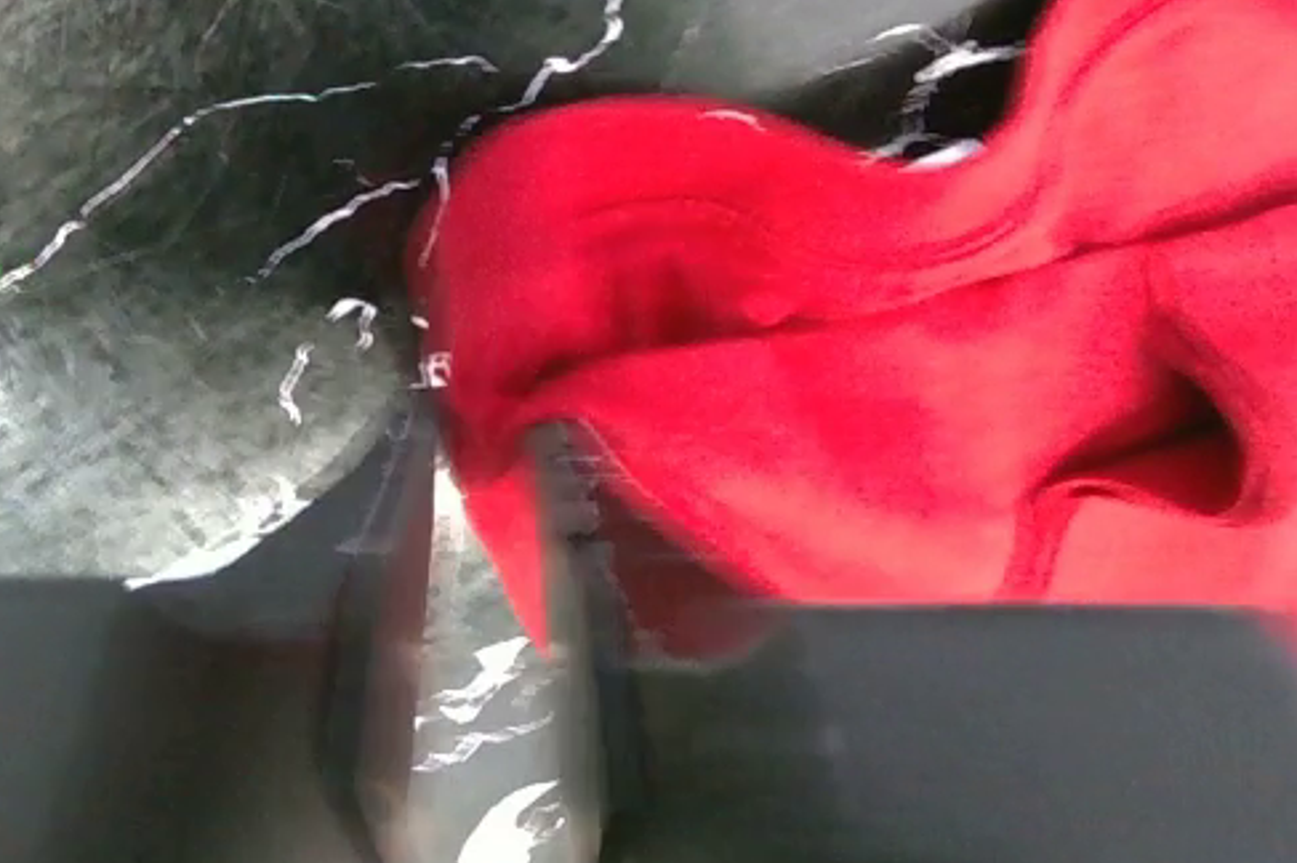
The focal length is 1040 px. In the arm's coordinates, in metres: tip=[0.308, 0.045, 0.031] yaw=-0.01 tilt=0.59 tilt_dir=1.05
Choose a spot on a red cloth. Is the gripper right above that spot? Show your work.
Red cloth: at (1039, 366)
Spot straight below the gripper: (482, 427)
Offset right in the image ≈ 0.113 m
Offset up in the image ≈ -0.009 m (measured in the arm's xy plane; from this camera angle, the point appears above the landing spot)
Image right, in the arm's axes = (cos(yaw), sin(yaw)) = (cos(-0.01), sin(-0.01)) = (1.000, -0.010)
Image up, in the arm's axes = (-sin(yaw), cos(yaw)) = (0.010, 1.000)
Move = offset right × image right + offset up × image up = 0.113 × (1.000, -0.010) + (-0.009) × (0.010, 1.000) = (0.113, -0.010) m
New position = tip + move = (0.308, 0.045) + (0.113, -0.010) = (0.421, 0.035) m
Length of the move = √(0.113² + (-0.010)²) = 0.113 m
Lined up (within 0.02 m)? 0.113 ≥ 0.02, so no
